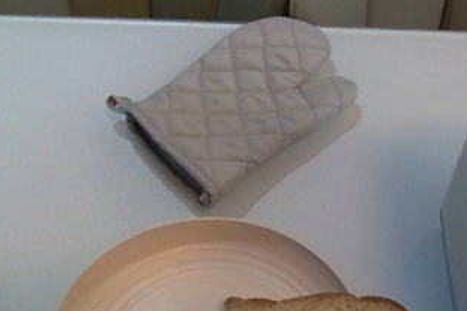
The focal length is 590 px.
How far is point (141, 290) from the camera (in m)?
0.46
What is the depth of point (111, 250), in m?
0.49
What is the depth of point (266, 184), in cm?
55.8
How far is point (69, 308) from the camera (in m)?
0.43
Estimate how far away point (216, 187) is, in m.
0.52
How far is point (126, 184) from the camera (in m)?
0.57
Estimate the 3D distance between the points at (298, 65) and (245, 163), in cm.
16.0
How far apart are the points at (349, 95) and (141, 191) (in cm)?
23.7
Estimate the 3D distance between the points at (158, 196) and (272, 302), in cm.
19.2
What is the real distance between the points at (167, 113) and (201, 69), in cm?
8.5
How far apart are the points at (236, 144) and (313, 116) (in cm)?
9.0
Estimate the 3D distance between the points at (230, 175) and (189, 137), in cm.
5.3
